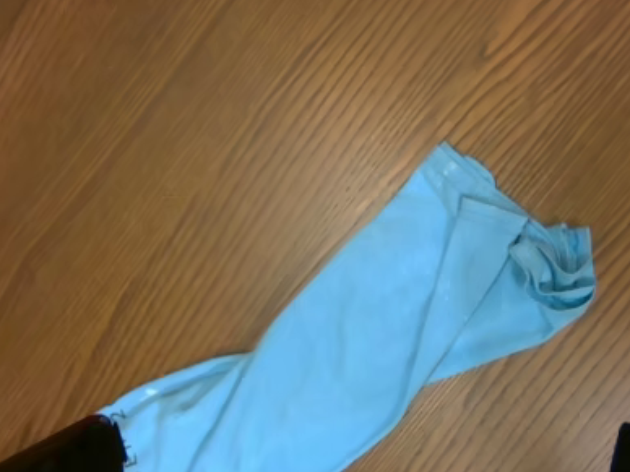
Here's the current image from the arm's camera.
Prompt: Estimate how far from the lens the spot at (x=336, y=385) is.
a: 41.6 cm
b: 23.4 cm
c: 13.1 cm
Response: a: 41.6 cm

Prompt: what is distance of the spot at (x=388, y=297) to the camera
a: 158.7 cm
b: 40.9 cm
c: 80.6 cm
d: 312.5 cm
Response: b: 40.9 cm

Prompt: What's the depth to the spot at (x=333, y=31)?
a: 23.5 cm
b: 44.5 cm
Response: b: 44.5 cm

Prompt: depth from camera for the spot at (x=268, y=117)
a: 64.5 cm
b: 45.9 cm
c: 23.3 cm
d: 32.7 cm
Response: b: 45.9 cm

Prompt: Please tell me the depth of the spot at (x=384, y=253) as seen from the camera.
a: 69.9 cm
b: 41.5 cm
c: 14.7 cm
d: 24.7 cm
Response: b: 41.5 cm

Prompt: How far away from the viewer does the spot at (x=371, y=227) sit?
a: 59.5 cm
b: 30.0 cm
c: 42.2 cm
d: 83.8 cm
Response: c: 42.2 cm

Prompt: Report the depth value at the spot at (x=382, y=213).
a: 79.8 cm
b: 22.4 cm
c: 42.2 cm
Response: c: 42.2 cm

